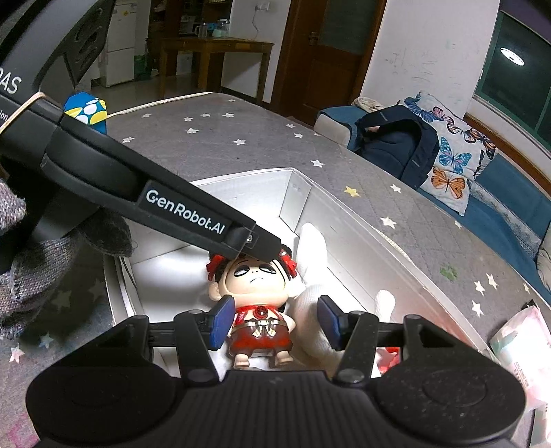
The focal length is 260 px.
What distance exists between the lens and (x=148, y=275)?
0.211 metres

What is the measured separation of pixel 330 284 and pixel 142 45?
461.7cm

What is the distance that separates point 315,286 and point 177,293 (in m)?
0.115

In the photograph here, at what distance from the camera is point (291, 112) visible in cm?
224.3

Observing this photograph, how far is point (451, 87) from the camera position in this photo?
114.2 centimetres

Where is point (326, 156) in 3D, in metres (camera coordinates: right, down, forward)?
(0.092, -0.151, 0.445)

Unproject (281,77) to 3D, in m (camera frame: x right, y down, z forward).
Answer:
(0.042, -1.463, 1.977)

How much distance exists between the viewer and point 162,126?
1.427 ft

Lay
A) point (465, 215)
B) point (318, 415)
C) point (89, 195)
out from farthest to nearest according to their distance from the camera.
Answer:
point (465, 215) → point (89, 195) → point (318, 415)

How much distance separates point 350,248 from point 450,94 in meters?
1.701

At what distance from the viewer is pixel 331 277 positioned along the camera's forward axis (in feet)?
0.827

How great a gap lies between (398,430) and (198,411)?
0.134 ft

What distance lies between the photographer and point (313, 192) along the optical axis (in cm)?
24.4

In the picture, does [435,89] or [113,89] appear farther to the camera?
[113,89]

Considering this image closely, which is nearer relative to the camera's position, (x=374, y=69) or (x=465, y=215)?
(x=465, y=215)

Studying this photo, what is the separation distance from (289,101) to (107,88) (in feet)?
9.953

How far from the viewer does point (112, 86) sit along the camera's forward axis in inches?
115.58

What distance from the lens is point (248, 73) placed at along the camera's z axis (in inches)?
86.38

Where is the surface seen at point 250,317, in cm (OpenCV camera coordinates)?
(-1.6, 4.9, 15.8)

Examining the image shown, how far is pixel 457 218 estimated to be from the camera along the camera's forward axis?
1.020 metres

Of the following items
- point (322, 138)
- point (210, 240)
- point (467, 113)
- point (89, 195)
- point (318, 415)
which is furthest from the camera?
point (467, 113)

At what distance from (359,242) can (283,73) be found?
2.262 metres

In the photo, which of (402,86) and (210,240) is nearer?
(210,240)
